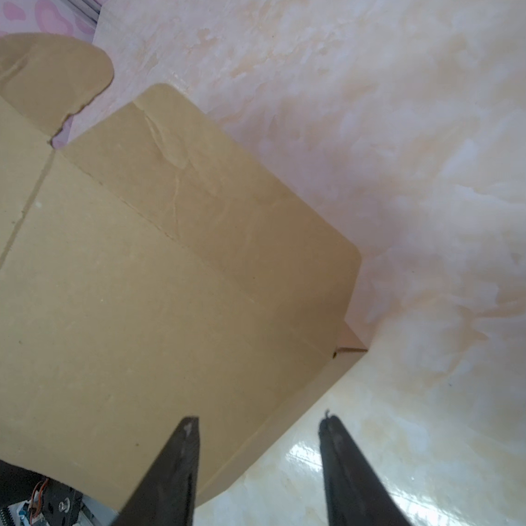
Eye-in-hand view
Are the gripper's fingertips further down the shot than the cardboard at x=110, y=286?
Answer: Yes.
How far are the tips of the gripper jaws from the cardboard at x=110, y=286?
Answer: I'd put it at 8.6 centimeters.
